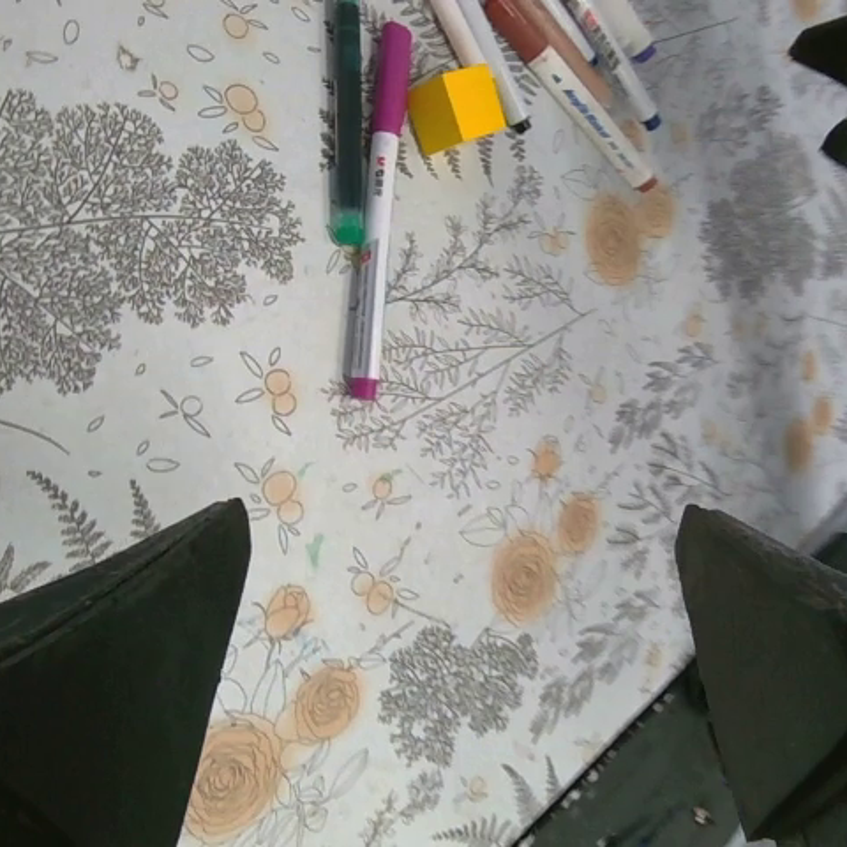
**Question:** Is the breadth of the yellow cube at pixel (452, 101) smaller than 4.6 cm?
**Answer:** yes

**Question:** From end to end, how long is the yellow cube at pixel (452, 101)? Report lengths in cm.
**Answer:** ~3.5 cm

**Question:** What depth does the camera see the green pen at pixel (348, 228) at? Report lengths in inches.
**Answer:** ~10.8 in

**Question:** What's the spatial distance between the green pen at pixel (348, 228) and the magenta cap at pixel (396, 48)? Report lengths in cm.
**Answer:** ~7.2 cm

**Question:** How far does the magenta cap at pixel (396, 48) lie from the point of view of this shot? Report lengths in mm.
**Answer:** ~283 mm

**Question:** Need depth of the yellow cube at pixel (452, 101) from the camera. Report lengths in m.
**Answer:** ~0.282 m

